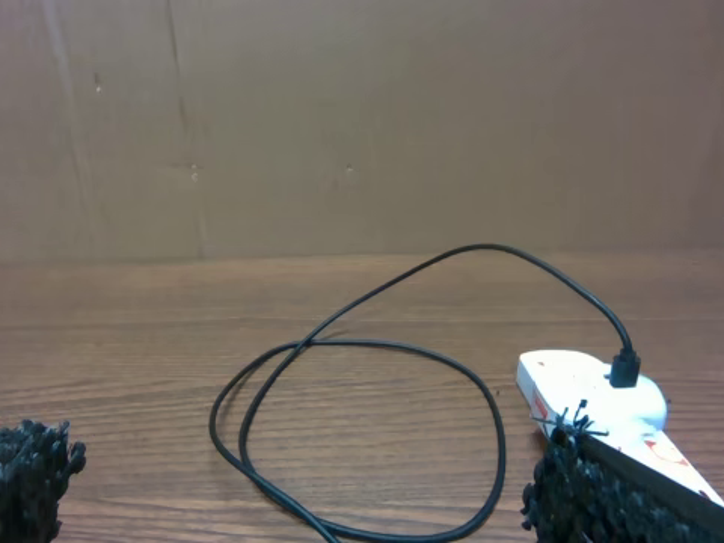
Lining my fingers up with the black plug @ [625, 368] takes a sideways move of 186 millimeters right.
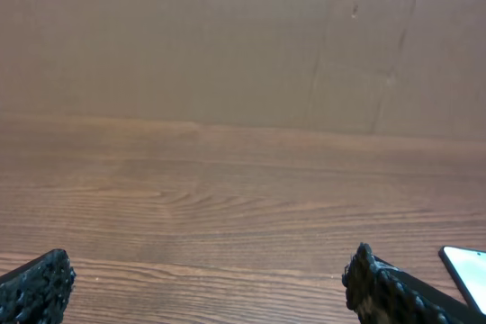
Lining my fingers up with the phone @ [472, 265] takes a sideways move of 272 millimeters right.
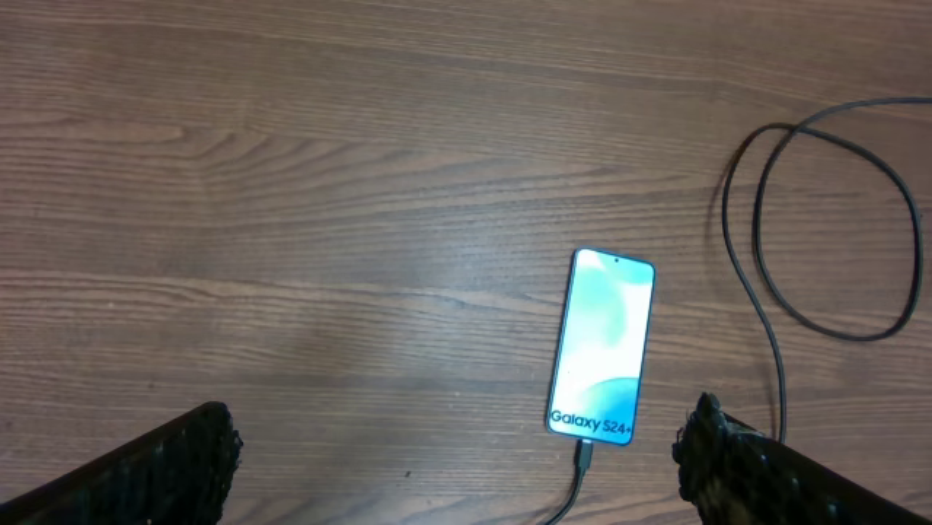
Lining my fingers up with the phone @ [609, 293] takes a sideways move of 123 millimeters right.
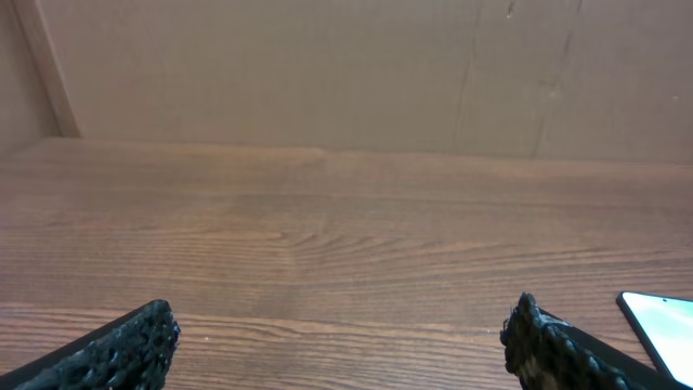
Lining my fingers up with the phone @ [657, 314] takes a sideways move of 273 millimeters right.
